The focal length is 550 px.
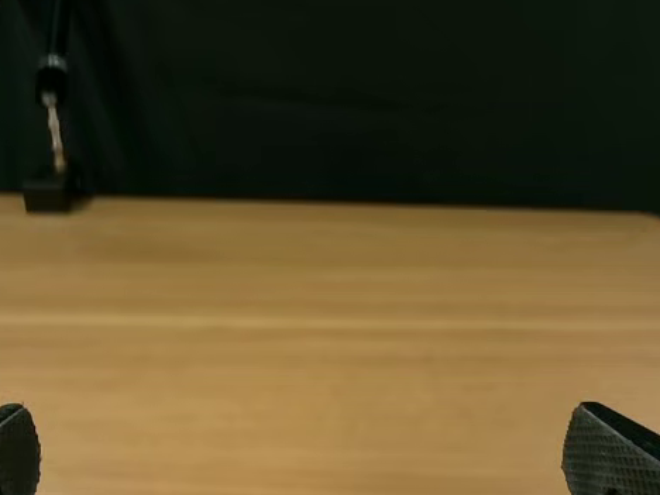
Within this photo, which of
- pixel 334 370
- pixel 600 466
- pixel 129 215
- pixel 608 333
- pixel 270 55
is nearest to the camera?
pixel 600 466

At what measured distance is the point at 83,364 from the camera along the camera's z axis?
366 mm

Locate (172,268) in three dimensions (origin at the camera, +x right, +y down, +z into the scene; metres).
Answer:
(-0.141, 0.019, 0.486)

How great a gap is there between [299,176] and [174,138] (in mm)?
174

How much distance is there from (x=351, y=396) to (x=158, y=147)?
0.48 meters

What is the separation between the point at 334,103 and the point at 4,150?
426 mm

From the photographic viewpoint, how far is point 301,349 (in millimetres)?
402

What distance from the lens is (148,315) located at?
1.384ft

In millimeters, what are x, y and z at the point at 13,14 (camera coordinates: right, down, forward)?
(-364, -269, 599)

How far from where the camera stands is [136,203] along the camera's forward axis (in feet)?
1.98

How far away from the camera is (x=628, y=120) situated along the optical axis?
28.77 inches

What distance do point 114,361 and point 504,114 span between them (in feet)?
1.87

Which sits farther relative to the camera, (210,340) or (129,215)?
(129,215)

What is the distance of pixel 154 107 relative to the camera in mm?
691

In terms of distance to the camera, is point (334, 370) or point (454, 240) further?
point (454, 240)

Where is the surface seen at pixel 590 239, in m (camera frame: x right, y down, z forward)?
(0.280, -0.009, 0.606)

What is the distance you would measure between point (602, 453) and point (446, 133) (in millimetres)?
674

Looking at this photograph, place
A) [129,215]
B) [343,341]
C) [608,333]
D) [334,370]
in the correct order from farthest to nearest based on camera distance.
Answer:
[129,215] → [608,333] → [343,341] → [334,370]

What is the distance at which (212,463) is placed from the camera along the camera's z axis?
30.6 centimetres

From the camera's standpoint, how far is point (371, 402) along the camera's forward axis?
0.36 meters

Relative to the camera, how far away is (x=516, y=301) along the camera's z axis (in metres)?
0.48

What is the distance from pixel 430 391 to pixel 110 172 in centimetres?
54.4

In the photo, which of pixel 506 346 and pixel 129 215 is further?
pixel 129 215
